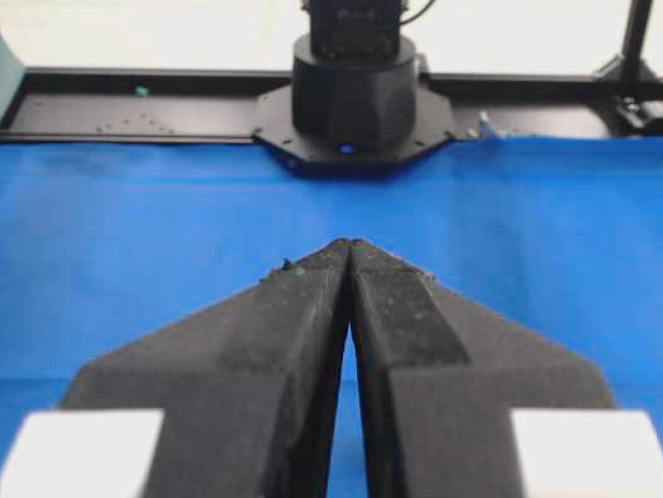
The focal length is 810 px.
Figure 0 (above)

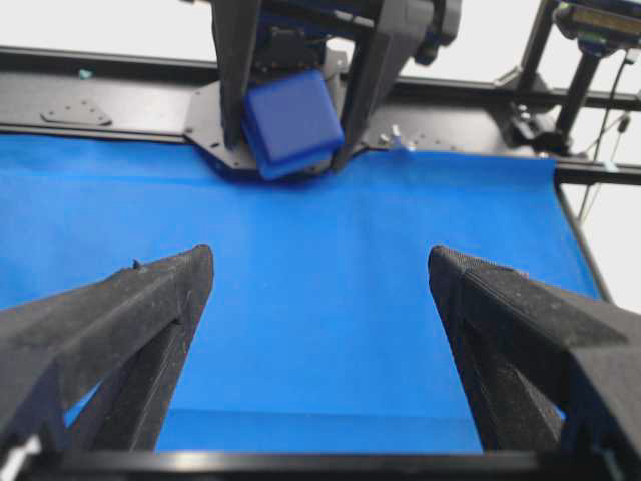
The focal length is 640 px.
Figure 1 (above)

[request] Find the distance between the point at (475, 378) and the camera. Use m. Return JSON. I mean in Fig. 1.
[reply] {"answer_m": 0.134}
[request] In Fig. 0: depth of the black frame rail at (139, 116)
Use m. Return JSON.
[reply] {"answer_m": 0.875}
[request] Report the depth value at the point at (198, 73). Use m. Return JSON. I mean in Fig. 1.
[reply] {"answer_m": 0.805}
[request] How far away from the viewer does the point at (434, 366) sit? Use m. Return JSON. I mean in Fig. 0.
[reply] {"answer_m": 0.094}
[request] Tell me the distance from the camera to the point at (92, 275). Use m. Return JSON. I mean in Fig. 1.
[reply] {"answer_m": 0.558}
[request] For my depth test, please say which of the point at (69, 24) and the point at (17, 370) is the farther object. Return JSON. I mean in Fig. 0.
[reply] {"answer": "point at (69, 24)"}
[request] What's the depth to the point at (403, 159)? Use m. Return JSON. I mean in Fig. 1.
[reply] {"answer_m": 0.688}
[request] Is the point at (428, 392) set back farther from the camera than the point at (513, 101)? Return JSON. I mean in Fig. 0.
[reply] {"answer": false}
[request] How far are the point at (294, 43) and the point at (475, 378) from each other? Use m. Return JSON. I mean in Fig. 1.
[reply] {"answer_m": 0.546}
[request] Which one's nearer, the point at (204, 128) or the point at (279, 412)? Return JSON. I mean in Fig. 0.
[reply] {"answer": "point at (279, 412)"}
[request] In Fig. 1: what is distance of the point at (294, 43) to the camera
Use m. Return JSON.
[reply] {"answer_m": 0.631}
